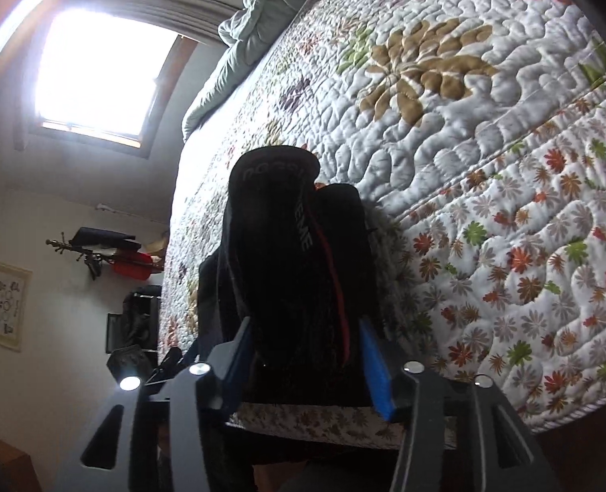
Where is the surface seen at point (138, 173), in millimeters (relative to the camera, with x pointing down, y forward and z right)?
(-836, 2241, -1853)

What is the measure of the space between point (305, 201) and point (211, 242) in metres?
0.389

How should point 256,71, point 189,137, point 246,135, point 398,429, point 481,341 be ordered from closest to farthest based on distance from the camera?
point 481,341 → point 398,429 → point 246,135 → point 256,71 → point 189,137

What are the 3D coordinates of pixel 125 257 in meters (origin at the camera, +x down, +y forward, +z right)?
(0.090, 2.057, -1.824)

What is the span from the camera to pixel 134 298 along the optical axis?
1.837 meters

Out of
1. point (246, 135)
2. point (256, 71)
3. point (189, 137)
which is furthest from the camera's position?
point (189, 137)

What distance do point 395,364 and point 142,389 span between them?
0.301ft

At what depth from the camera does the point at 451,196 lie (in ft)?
0.417

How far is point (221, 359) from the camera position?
3.39 inches

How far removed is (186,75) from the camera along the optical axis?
1541 mm

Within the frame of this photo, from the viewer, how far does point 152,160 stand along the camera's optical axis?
217.4 cm

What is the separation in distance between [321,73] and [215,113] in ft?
3.498

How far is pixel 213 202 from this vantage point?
550 mm

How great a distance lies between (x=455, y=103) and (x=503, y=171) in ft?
0.189

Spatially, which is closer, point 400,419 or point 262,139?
point 400,419

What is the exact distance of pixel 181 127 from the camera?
196.3cm

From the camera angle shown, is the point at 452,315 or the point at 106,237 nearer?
the point at 452,315

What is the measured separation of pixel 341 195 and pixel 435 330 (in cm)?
10.7

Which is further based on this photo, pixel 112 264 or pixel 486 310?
pixel 112 264

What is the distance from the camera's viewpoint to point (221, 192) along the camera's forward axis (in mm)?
502

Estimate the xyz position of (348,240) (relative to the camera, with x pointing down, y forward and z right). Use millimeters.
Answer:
(-3, 157, 29)

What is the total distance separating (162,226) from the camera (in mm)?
2890

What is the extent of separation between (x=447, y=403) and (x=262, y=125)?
18.02 inches
